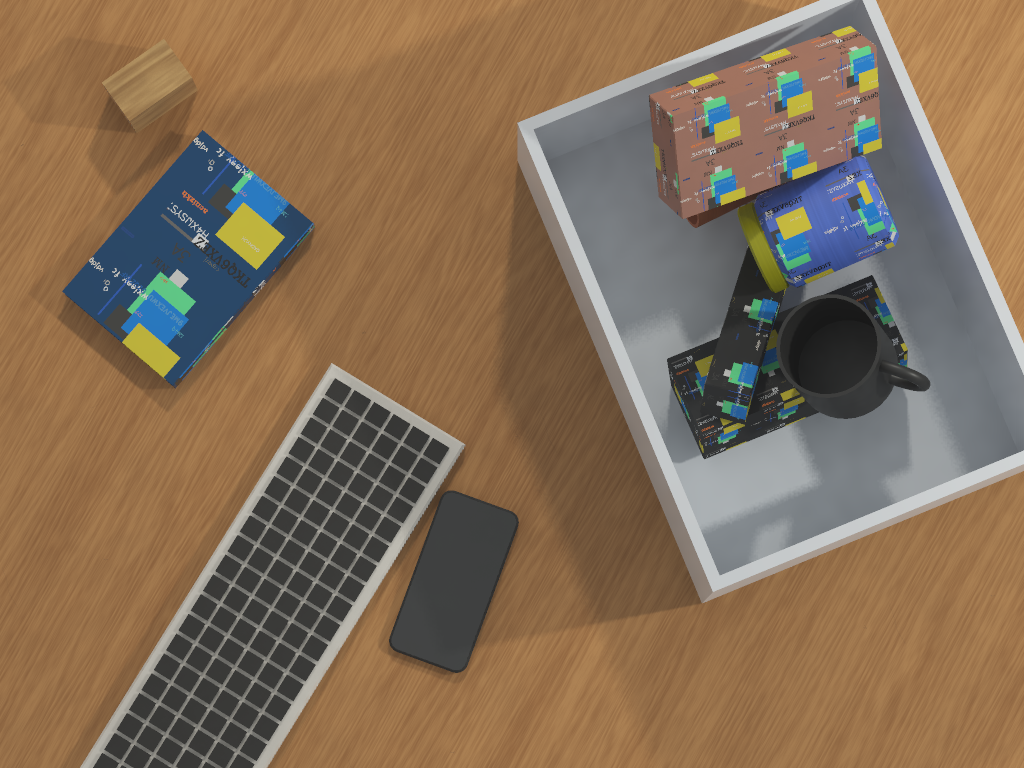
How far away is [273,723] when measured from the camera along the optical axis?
2.880 metres

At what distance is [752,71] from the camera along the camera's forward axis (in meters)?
2.738

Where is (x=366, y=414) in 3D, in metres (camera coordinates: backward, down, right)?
(-2.909, 0.025, -0.120)

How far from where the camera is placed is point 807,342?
2838 mm

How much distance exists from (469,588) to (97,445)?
0.331 m

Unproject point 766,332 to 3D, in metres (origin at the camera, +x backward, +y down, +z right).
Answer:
(-2.828, -0.041, 0.204)

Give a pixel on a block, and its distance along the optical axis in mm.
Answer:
(150, 86), 2903 mm

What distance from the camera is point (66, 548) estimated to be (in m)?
2.914

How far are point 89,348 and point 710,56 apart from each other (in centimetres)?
57.7

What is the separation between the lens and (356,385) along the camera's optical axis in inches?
114.75

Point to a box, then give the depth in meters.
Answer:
(766,121), 2.738 meters

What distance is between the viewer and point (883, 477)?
2916 mm

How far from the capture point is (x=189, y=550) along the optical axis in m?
2.914

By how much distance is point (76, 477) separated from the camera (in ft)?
9.583

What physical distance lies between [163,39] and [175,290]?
0.207m

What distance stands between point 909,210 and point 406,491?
0.481 m
